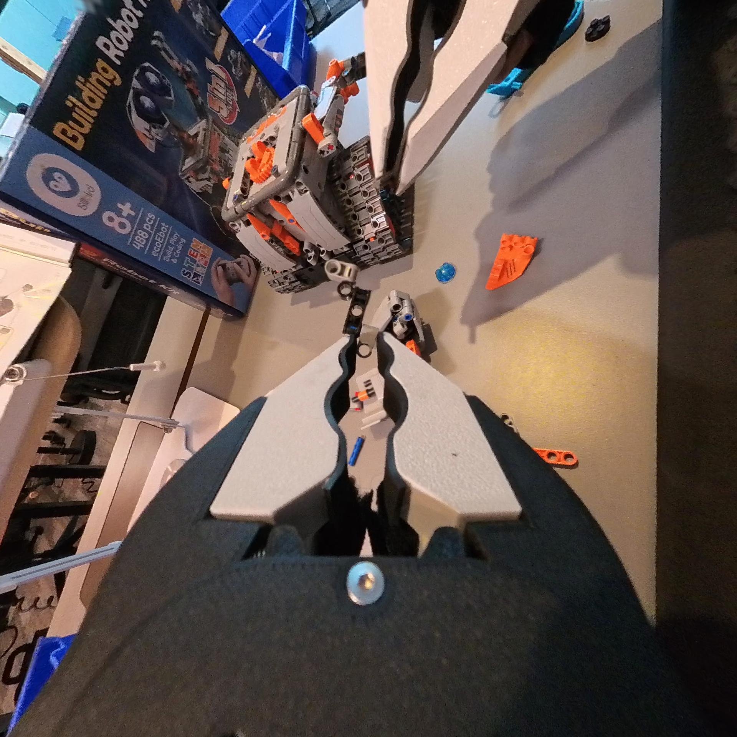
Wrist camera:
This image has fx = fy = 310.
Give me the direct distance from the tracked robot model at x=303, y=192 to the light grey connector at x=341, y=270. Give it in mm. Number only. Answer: 125
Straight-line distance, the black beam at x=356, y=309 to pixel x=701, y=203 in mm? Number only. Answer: 186
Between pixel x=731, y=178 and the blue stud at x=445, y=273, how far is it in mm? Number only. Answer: 153
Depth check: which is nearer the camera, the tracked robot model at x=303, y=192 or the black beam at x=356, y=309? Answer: black beam
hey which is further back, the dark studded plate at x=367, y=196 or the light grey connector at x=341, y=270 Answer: dark studded plate
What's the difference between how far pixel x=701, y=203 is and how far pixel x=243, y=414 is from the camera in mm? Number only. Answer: 71
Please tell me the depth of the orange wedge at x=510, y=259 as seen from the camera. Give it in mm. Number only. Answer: 226
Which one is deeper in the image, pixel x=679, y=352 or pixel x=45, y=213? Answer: pixel x=45, y=213
